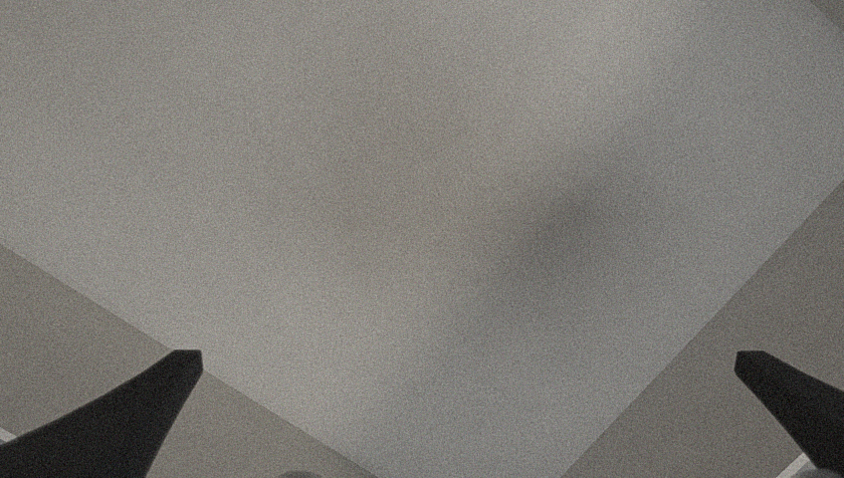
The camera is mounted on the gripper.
Tell me if the tool tip is pointed at the bin located at 425,228 with no more than 0.34 inches of miss. (yes/no)
No.
For alignment with the surface at 544,327, would you move the gripper left or right? Reply in plain English.
Right.
Say whether the arm needs to shift left or right to align with the surface at 9,268. Reply in plain English.
That's left.
How far forward until the jaws are level with the bin located at 425,228? Reply in plain English.
About 5.3 inches.
How far left or right of the fingertips is the surface at 106,346? Reply in plain English.
4.7 inches to the left or so.
